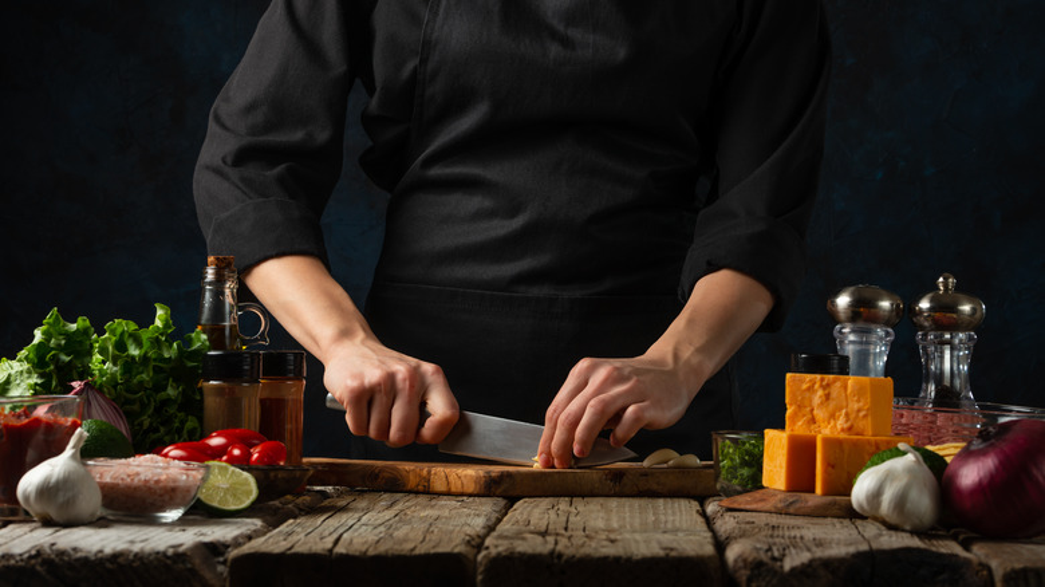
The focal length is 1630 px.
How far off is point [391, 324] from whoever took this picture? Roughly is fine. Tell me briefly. Point [391, 324] sits about 6 feet away.
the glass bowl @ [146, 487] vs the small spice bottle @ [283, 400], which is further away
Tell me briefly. The small spice bottle, by depth.
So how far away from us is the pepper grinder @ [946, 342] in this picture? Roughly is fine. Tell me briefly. 6 feet.
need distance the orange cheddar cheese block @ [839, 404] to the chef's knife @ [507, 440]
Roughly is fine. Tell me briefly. Just about 1 foot.
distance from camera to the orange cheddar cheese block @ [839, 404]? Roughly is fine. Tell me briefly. Depth: 5 feet.
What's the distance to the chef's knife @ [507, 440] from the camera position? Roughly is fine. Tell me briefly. 5 feet, roughly.
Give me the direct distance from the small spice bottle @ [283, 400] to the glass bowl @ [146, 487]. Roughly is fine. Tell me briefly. About 1 foot, straight-line.
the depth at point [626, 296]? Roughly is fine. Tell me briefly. Point [626, 296] sits about 6 feet away.
